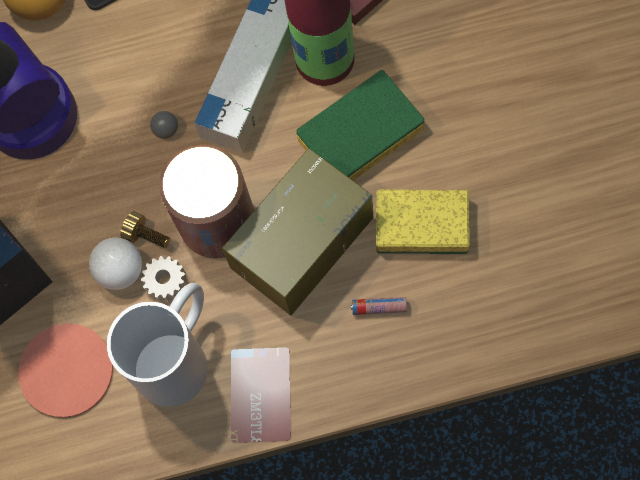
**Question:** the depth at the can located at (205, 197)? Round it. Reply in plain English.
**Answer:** About 1.1 metres from the camera.

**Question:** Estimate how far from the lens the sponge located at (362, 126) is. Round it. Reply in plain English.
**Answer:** Looks like 1.2 metres.

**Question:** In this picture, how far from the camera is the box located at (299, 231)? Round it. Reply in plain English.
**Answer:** Somewhere near 1.1 metres.

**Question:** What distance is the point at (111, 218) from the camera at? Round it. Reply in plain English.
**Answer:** That's 1.2 metres.

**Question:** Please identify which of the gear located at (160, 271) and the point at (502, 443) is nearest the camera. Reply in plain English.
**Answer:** Should be the gear located at (160, 271).

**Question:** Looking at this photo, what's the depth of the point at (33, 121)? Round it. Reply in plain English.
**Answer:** 1.2 metres, roughly.

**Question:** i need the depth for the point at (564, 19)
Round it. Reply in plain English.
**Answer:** About 1.3 metres from the camera.

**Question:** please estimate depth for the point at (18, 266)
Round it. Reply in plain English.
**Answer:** Estimated at 1.1 metres.

